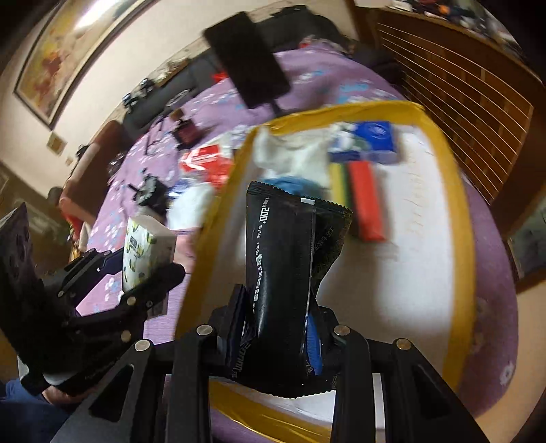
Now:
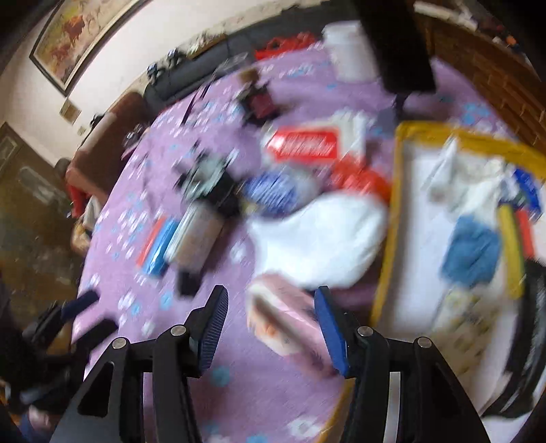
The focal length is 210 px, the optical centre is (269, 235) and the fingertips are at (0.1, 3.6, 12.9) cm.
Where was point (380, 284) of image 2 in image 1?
[202, 234]
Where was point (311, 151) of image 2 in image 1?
[204, 160]
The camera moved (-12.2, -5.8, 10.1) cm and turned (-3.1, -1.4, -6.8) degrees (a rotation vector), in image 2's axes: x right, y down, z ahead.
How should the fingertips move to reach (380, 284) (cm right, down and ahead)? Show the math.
Match in image 1: (202, 234)
Lens distortion: too large to triangulate
Depth: about 11.2 cm
Right of the camera: about 6.7 cm
Down from the camera: about 3.0 cm
From the fingertips = (right, down, depth) - fingertips = (6.7, 3.0, 11.2) - (0.1, 3.6, 12.9) = (6.6, -0.6, -1.7) cm
Between the fingers? no
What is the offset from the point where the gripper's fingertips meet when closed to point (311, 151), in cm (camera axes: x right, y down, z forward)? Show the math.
Match in image 1: (204, 160)
Lens distortion: too large to triangulate
Depth: about 19.8 cm
Right of the camera: about 4.2 cm
Down from the camera: about -8.5 cm
From the fingertips = (right, down, depth) - fingertips = (4.2, -8.5, 19.8) - (0.1, 3.6, 12.9) = (4.1, -12.1, 6.9) cm
Between the fingers? no
